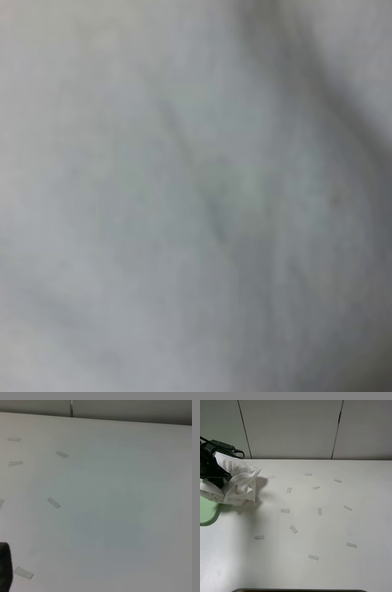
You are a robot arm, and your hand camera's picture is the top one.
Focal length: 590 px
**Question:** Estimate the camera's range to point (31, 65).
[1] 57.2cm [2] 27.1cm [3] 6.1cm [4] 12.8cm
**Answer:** [4]

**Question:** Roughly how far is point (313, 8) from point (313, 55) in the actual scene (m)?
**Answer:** 0.009m

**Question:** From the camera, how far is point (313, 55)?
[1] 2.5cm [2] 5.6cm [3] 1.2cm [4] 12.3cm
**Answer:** [4]

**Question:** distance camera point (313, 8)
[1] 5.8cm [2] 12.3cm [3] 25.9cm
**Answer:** [2]

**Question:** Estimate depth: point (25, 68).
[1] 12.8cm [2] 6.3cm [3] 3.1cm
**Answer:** [1]

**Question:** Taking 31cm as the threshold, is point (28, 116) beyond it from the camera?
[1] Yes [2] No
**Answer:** [2]

